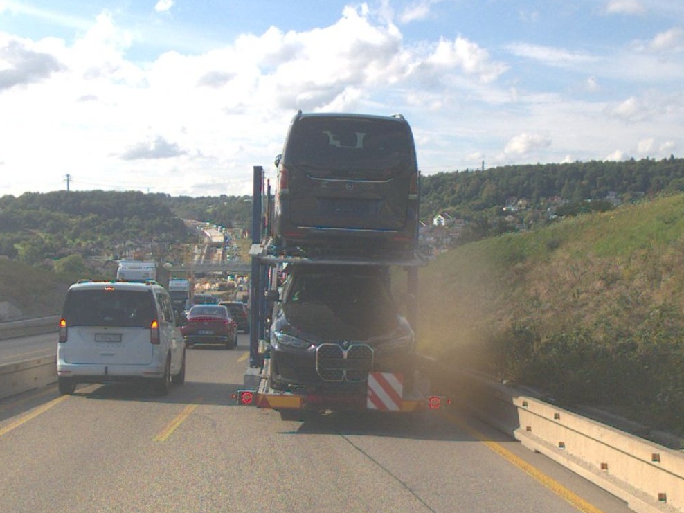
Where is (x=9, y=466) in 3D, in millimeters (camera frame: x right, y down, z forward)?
(-3095, 1860, 10270)

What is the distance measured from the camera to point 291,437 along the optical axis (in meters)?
13.0

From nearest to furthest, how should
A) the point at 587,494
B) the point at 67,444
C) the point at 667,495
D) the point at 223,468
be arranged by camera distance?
the point at 667,495
the point at 587,494
the point at 223,468
the point at 67,444

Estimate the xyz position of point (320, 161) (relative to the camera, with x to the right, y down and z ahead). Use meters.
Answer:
(-0.27, -1.11, 13.80)

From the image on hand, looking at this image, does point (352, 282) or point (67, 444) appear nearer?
point (67, 444)

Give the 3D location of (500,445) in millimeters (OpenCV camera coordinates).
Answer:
(1749, 1997, 12343)

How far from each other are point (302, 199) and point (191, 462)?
4130 millimetres

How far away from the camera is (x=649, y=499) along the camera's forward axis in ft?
27.4

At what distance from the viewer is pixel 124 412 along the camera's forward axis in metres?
15.6

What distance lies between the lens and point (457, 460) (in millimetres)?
11133

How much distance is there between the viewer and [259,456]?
36.7ft

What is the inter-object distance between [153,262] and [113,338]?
191 feet

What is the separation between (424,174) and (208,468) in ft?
17.3

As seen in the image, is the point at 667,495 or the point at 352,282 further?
the point at 352,282

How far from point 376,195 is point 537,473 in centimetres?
472

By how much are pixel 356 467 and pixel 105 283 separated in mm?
8270

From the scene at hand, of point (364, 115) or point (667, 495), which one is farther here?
point (364, 115)

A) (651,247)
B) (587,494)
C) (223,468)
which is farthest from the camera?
(651,247)

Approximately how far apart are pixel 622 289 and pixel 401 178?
23900 mm

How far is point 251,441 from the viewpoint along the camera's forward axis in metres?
12.5

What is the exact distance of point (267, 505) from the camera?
27.7 feet

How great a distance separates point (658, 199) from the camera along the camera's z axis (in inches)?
1970

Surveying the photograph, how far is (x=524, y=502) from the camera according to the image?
872cm
